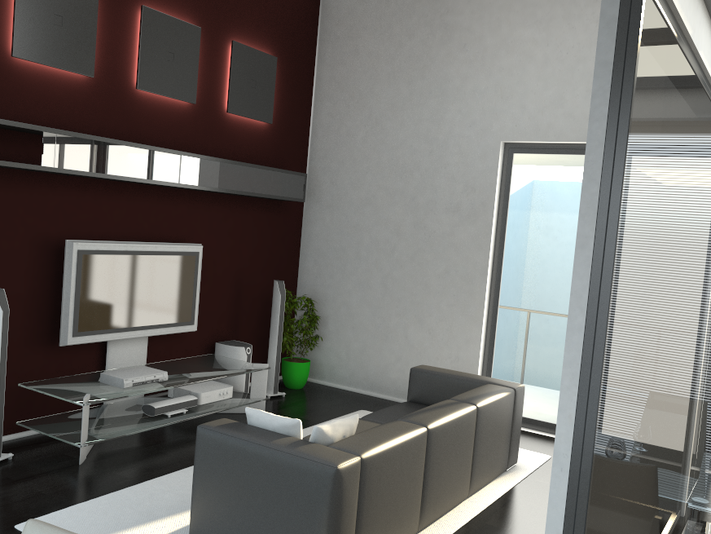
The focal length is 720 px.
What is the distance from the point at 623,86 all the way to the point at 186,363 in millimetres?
5179

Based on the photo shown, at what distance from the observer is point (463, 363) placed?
23.4 feet

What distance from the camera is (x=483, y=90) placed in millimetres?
7018

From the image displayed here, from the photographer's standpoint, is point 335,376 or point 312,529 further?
point 335,376

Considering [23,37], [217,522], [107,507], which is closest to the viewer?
[217,522]

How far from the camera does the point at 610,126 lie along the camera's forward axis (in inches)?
79.3

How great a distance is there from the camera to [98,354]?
5.92m

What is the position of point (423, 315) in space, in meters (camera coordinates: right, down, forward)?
(0.70, 0.50, 7.36)

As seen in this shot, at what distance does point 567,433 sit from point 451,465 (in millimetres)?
2579

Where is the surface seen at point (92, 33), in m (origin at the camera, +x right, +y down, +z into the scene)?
(-2.01, -1.78, 5.50)

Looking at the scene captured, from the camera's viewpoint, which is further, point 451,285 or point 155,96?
point 451,285

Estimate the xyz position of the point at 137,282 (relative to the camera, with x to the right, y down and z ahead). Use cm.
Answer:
(-180, 13, 594)

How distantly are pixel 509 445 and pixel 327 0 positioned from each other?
16.9 ft

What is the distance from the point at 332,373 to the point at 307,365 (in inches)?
16.6

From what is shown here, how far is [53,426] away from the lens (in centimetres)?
523

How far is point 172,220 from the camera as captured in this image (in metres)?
6.46

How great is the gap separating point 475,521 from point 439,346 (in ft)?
9.30

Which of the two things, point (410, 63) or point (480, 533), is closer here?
point (480, 533)

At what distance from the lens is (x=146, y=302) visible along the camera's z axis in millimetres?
6043

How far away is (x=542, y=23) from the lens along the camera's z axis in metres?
6.72

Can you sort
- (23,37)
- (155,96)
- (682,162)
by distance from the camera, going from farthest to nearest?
(155,96)
(23,37)
(682,162)

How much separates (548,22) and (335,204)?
282cm

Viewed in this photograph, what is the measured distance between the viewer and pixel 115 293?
5.76m
